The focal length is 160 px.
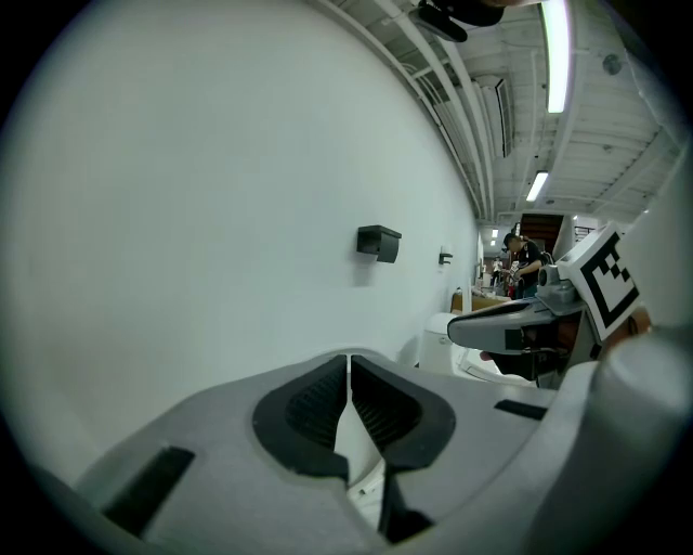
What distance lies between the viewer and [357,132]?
1.864ft

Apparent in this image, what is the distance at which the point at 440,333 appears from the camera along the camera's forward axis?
81.6 cm

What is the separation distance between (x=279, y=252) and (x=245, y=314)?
19.2 cm

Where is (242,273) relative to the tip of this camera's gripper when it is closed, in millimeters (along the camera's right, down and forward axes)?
(-267, -59, 257)

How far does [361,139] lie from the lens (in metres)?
0.585

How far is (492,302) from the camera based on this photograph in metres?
1.623

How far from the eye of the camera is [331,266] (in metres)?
0.562

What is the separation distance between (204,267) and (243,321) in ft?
0.543

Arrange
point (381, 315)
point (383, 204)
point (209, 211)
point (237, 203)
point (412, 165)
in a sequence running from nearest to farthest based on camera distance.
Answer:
1. point (209, 211)
2. point (237, 203)
3. point (383, 204)
4. point (381, 315)
5. point (412, 165)

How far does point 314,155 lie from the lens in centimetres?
45.7

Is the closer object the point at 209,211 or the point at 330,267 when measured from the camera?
the point at 209,211

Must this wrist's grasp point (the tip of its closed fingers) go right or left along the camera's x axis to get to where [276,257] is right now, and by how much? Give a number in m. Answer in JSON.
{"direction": "left", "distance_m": 0.198}

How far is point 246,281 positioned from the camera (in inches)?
14.81

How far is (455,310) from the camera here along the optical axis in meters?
1.932

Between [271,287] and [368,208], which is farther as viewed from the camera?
[368,208]

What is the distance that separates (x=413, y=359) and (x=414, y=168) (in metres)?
1.449

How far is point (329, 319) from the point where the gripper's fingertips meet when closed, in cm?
48.3

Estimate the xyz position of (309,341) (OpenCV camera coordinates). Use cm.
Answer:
(-12.5, 22.3, 52.3)

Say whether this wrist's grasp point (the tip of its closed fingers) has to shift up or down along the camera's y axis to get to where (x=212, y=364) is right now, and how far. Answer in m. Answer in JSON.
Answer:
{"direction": "down", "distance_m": 0.175}

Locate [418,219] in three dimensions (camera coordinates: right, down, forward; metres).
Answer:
(0.484, -0.380, 1.014)

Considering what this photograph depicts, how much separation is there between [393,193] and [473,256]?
3973 millimetres

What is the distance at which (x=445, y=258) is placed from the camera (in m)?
1.459

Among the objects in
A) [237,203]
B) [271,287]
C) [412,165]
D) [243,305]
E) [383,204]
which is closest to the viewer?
[237,203]

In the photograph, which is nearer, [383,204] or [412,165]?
[383,204]

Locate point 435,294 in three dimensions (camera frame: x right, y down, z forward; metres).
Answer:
(0.848, 0.173, 1.433)

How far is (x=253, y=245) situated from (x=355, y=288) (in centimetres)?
40.8

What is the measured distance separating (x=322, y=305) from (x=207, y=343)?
1.164 ft
